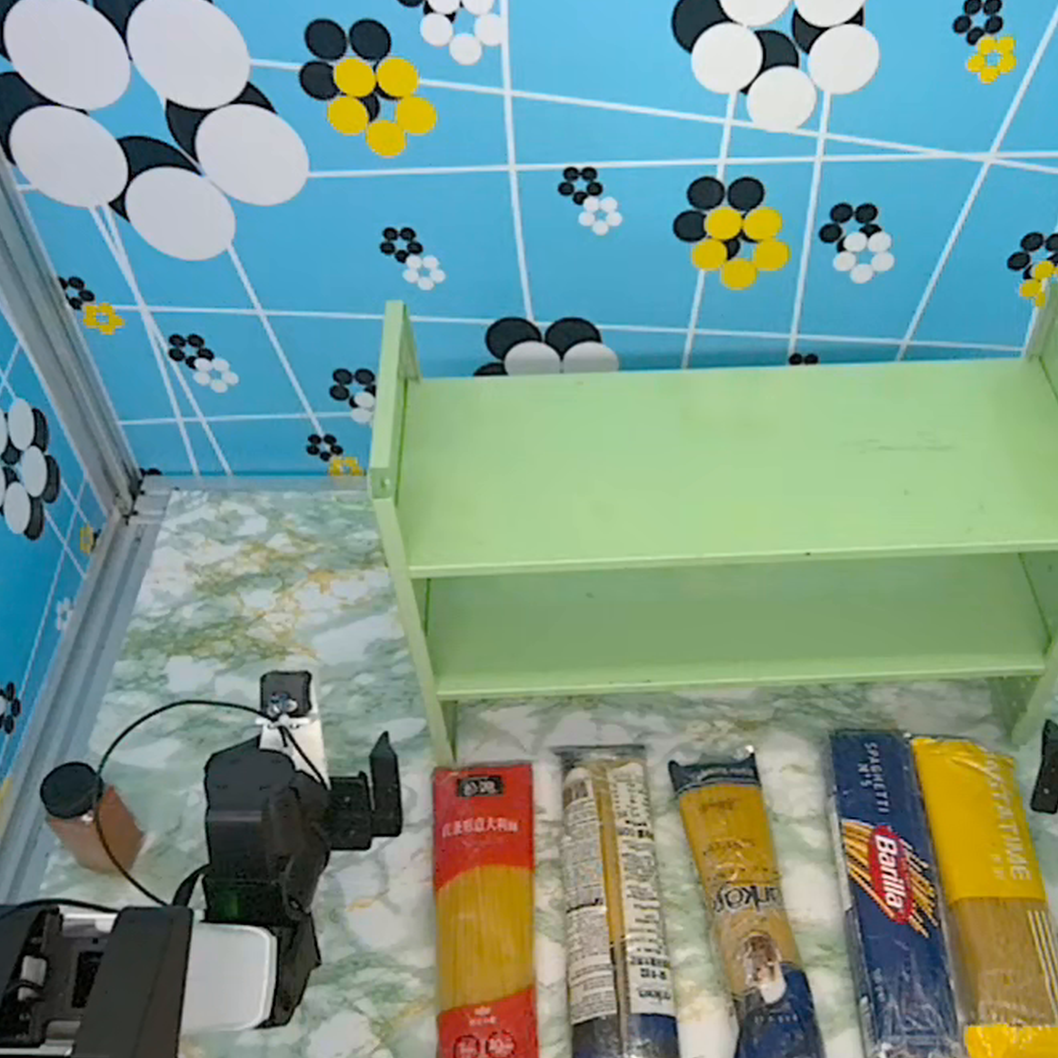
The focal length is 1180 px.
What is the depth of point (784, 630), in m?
0.946
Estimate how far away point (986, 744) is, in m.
1.015
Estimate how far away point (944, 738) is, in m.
1.006
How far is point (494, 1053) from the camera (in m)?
0.822
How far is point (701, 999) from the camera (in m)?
0.885
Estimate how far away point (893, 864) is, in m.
0.912
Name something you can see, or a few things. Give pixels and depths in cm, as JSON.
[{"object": "clear grey spaghetti bag", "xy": [621, 980], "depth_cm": 86.4}, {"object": "green wooden shelf", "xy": [552, 533], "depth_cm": 80.1}, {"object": "yellow blue spaghetti bag", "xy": [776, 1049], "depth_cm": 82.6}]
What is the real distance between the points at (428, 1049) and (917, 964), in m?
0.362
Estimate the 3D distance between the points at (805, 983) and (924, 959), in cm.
8.9
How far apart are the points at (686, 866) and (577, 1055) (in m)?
0.174
